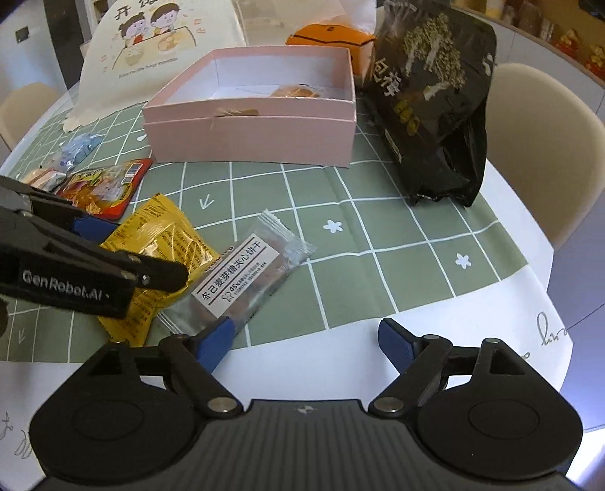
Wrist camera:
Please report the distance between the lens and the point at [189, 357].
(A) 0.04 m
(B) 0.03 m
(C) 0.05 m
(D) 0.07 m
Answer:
D
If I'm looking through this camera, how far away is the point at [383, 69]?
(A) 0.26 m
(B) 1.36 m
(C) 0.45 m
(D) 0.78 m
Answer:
A
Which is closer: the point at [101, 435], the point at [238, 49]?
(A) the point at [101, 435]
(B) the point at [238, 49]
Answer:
A
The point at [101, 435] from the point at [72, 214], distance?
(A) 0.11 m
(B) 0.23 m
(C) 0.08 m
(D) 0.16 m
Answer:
D
